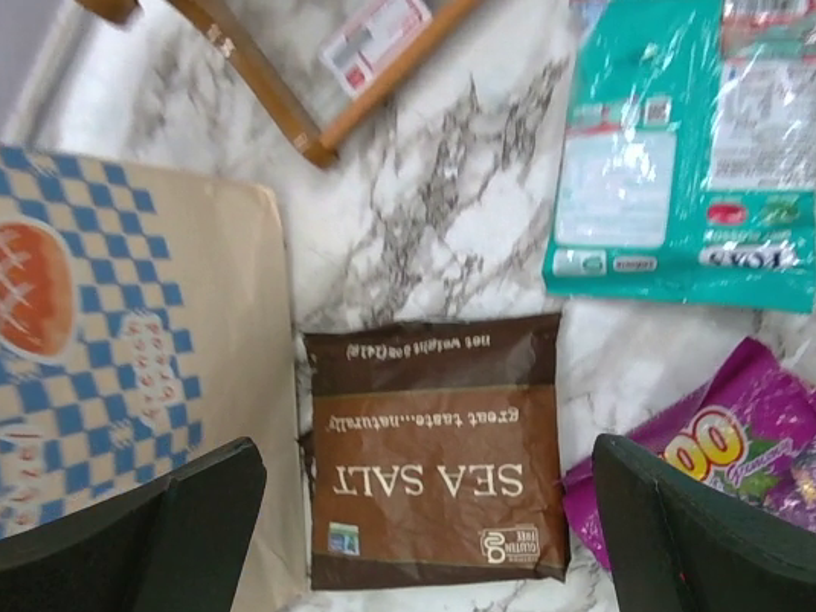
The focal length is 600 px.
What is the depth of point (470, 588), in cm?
38.4
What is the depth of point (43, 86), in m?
0.472
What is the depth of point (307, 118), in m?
0.383
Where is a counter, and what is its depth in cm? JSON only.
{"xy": [465, 214], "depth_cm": 36.7}
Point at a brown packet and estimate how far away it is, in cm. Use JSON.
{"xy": [436, 505], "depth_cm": 34.2}
